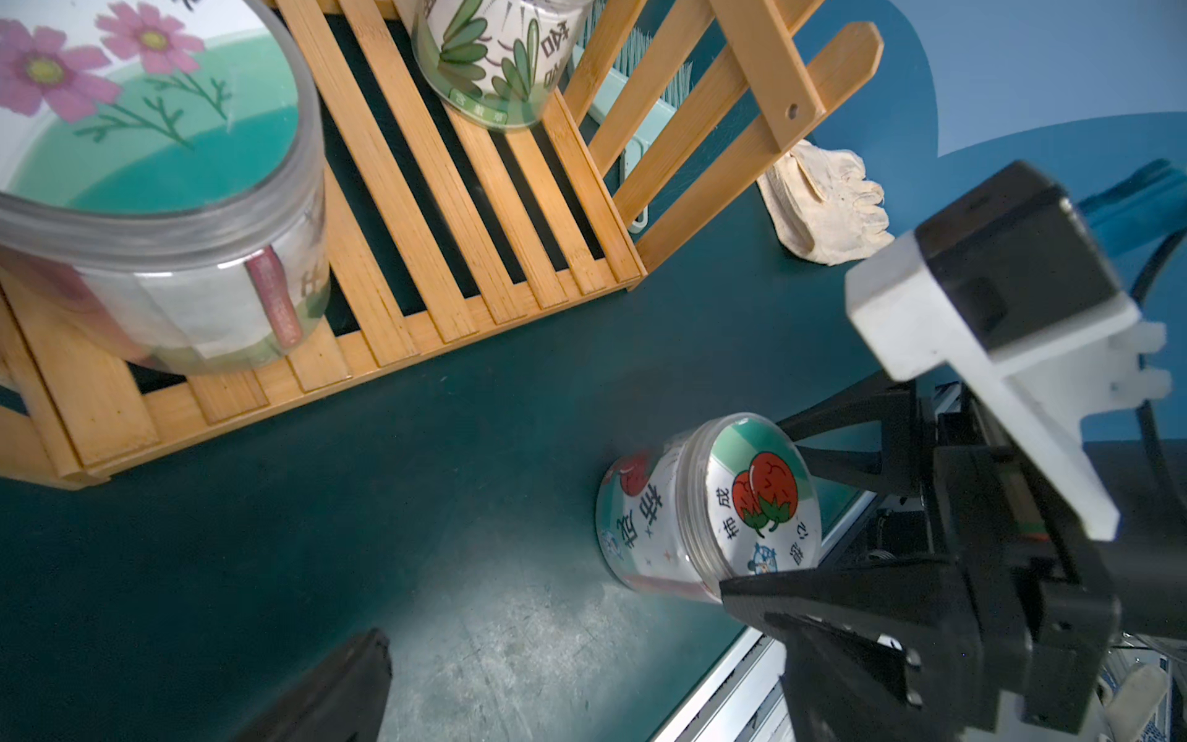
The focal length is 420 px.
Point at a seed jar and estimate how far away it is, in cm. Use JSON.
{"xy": [700, 507], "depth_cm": 16.9}
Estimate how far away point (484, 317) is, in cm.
21.6
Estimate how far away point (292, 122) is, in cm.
10.5
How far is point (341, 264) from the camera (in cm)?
18.6
